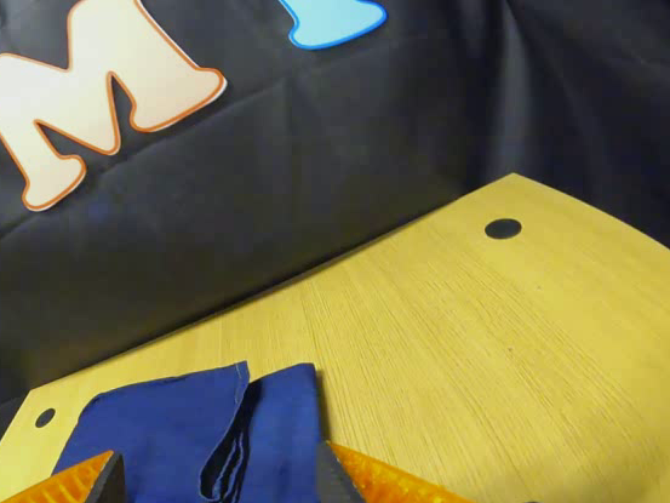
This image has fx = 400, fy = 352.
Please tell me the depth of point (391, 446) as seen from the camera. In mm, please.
About 302 mm.
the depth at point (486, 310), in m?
About 0.426 m.
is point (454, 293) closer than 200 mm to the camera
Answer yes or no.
No.
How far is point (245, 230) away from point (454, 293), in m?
About 0.304 m.
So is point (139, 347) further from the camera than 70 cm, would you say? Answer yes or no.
No.
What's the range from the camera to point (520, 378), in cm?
About 32.1 cm.
